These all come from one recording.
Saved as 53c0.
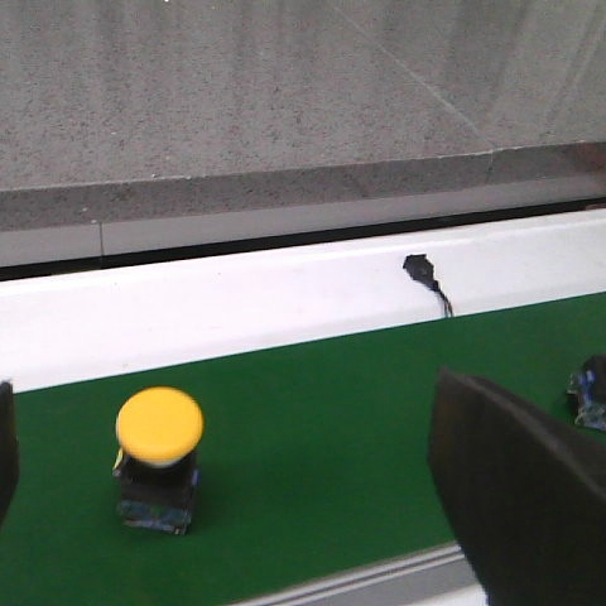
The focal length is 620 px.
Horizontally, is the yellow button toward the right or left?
Left.
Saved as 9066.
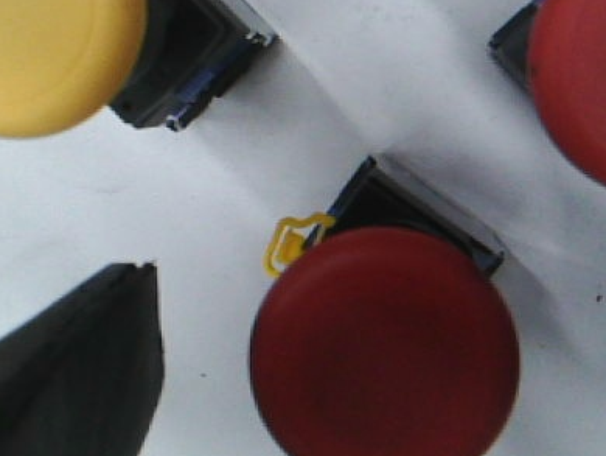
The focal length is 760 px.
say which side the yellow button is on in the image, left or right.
Left.
